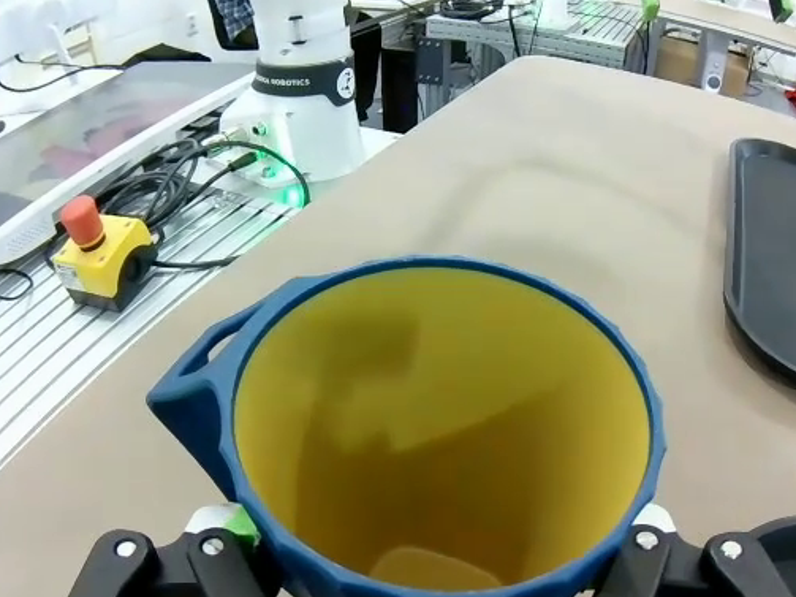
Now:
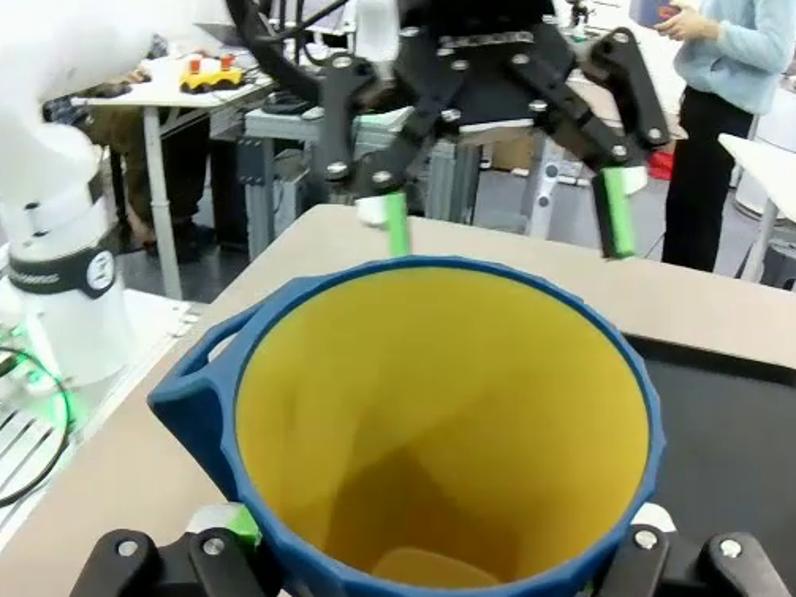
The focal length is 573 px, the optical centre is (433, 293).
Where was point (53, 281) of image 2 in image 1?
[304, 84]
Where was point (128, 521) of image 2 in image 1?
[411, 198]
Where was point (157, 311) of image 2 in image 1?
[379, 136]
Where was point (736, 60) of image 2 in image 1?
out of view
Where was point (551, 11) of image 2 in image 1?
out of view
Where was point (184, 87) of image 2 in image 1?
out of view
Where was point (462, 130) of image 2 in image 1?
out of view
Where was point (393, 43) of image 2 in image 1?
out of view
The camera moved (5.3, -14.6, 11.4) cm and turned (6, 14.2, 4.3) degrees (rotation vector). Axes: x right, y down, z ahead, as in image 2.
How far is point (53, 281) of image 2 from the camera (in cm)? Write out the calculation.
Same point in image 1: (304, 84)
Lens distortion: too large to triangulate
Estimated depth ~ 46.1 cm
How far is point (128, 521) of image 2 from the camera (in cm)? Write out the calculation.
Same point in image 1: (411, 198)
Lens distortion: too large to triangulate
Estimated depth ~ 26.7 cm
